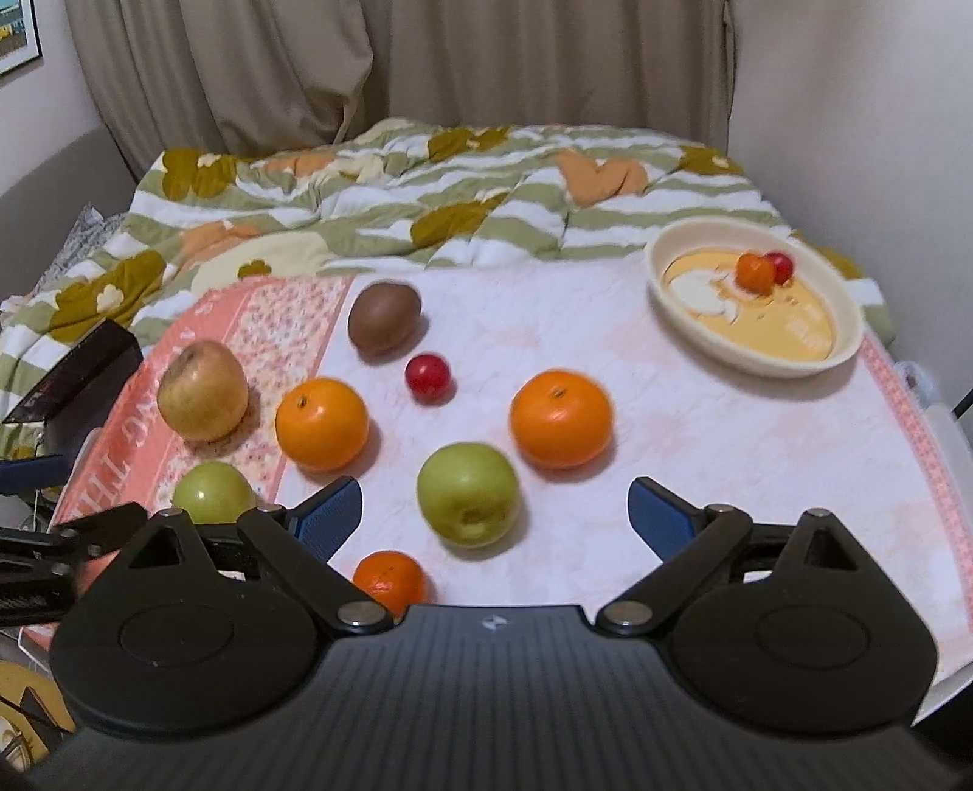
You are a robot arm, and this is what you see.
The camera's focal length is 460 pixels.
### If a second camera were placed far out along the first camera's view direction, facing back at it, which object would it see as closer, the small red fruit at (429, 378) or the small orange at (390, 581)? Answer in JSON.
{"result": "the small red fruit"}

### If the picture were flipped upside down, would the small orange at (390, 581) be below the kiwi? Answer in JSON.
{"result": "no"}

